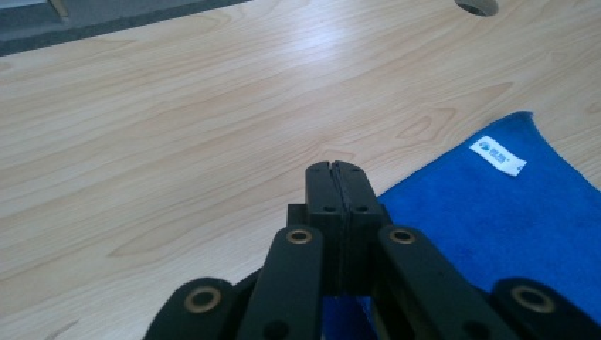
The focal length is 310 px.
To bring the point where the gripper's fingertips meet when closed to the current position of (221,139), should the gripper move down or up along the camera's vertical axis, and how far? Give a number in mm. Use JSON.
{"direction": "up", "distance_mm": 28}

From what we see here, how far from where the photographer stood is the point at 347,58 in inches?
10.26

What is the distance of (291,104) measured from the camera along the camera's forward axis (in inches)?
9.02

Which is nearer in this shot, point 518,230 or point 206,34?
point 518,230

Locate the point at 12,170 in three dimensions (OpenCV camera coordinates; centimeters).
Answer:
(-17.2, 0.0, 18.2)

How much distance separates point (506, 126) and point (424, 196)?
10.0cm

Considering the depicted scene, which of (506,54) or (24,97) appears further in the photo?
(506,54)

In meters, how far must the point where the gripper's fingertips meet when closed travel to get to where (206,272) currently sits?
0.092

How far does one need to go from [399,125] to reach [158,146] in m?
0.169

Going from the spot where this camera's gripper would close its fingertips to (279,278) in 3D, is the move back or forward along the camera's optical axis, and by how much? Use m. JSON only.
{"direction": "back", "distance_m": 0.054}

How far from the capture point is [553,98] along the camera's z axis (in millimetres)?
262

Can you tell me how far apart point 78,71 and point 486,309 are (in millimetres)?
278

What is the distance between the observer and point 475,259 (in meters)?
0.180

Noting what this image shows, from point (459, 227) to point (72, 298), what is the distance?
21.7 centimetres

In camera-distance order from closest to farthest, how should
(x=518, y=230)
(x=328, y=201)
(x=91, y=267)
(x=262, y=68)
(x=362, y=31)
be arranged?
1. (x=328, y=201)
2. (x=91, y=267)
3. (x=518, y=230)
4. (x=262, y=68)
5. (x=362, y=31)

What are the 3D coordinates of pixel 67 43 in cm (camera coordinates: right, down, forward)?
(-18.2, -9.9, 23.8)

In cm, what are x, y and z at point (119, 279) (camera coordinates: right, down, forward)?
(-9.4, 5.7, 15.8)

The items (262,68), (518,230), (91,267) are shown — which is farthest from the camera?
(262,68)

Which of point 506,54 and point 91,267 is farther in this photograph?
point 506,54

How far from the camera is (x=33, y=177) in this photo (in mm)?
181

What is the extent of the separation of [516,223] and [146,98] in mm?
262

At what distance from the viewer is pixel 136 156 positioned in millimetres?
195

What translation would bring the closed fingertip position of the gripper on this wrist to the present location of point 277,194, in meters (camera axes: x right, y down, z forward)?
(-0.024, 0.008, 0.077)

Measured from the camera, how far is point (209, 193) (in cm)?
18.7

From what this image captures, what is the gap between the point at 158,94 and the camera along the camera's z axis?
221mm

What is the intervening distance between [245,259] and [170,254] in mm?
41

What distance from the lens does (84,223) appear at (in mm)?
171
